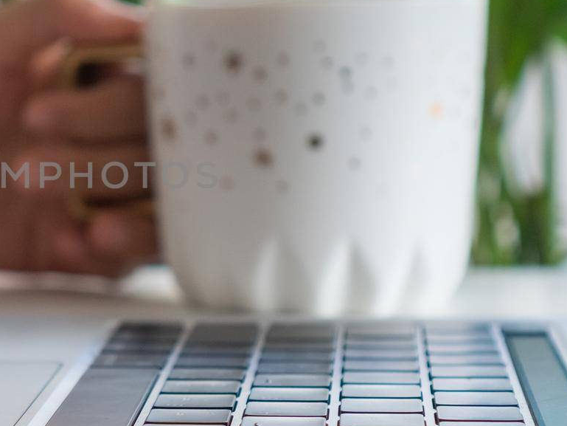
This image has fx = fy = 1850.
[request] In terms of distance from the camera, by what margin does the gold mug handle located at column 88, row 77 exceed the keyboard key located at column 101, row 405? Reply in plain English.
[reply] Close to 18.9cm.
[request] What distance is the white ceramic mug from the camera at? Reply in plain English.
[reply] Roughly 49.8cm from the viewpoint.
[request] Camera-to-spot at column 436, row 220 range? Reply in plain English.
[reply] Looks like 51.1cm.
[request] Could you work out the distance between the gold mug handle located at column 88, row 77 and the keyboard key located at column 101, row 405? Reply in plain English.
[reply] I'd say 20.5cm.
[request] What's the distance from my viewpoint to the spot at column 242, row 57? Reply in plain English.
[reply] I'd say 49.7cm.
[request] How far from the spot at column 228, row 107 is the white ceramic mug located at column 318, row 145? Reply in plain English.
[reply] That's roughly 2.7cm.
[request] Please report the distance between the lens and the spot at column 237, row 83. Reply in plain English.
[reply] Maybe 50.1cm.
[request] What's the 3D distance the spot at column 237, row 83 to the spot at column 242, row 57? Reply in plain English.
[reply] My estimate is 0.8cm.
